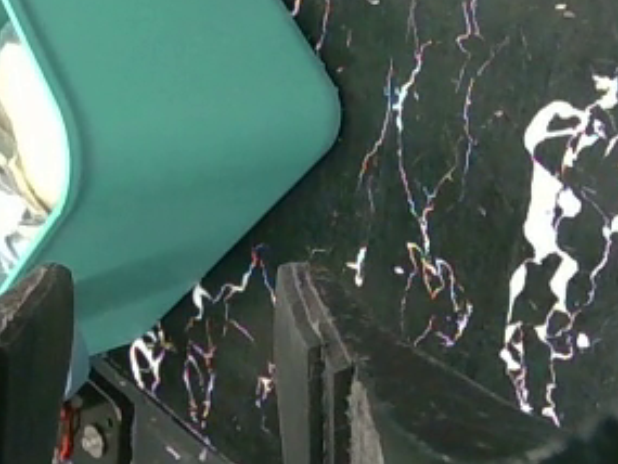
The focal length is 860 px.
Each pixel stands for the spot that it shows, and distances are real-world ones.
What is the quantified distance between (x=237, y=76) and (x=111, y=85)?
0.169 ft

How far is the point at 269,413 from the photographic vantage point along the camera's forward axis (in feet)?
1.284

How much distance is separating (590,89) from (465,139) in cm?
4.7

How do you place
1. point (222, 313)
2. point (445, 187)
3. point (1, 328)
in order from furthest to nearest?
point (222, 313)
point (445, 187)
point (1, 328)

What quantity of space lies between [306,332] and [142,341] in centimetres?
36.0

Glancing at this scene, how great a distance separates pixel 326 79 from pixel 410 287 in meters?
0.083

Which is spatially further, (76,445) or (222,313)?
(76,445)

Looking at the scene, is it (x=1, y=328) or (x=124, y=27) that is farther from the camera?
(x=124, y=27)

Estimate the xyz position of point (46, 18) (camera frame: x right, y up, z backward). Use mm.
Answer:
(-81, 66, -253)

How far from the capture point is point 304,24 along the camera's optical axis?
33.1cm

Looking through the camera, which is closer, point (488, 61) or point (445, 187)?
point (488, 61)

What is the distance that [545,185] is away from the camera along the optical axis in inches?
10.81

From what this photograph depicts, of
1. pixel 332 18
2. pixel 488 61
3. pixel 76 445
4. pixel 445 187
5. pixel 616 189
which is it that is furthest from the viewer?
pixel 76 445

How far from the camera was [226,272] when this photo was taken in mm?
394

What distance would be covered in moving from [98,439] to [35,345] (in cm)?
40.6

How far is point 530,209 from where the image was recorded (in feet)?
0.919

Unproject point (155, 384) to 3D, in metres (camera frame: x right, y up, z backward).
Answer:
(-0.083, -0.082, -0.456)

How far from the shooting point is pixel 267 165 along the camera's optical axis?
11.88 inches

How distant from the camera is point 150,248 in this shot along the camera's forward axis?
31.2 centimetres

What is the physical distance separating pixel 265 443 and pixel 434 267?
0.138m

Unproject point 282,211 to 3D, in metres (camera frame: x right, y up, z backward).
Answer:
(-0.012, 0.009, -0.360)

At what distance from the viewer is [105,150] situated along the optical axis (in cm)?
24.6

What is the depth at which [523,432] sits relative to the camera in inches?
2.94
